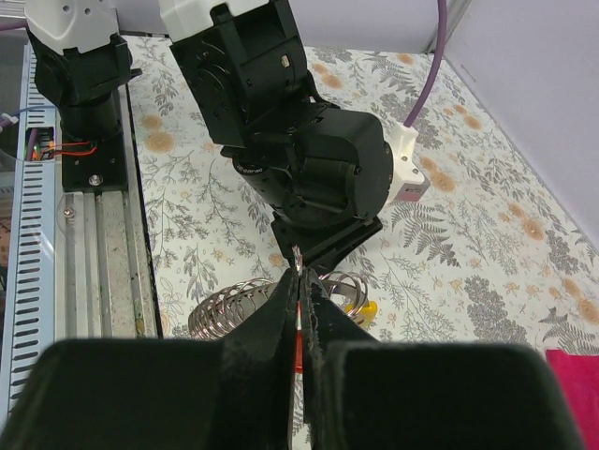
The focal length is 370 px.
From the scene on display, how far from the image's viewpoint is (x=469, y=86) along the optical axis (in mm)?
830

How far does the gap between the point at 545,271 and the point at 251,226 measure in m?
0.459

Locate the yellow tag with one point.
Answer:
[365,310]

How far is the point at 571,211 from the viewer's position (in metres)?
0.671

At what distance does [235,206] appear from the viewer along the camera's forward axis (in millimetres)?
478

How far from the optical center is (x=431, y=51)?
0.919m

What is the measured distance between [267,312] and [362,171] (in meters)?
0.157

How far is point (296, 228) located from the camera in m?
0.350

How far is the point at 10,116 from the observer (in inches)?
18.10

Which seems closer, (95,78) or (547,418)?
(547,418)

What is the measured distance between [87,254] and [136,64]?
345mm

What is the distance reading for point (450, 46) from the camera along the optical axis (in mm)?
890

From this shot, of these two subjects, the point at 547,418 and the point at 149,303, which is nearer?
the point at 547,418

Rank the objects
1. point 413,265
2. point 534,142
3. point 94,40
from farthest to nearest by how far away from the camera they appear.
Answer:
1. point 534,142
2. point 413,265
3. point 94,40

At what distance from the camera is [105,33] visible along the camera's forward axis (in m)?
0.361

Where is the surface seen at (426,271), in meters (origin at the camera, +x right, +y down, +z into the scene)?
(0.170, 0.058, 0.503)

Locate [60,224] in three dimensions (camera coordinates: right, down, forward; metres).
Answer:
(-0.270, -0.005, 0.403)

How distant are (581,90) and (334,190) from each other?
653 millimetres
